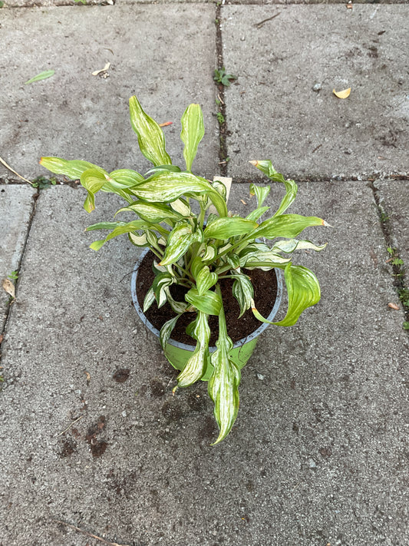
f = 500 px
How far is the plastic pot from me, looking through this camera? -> 22.6 in.
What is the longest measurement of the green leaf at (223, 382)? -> 5.8 in.
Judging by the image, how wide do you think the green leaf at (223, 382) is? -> 1.1 in.
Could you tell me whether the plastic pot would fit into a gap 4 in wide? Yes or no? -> No.
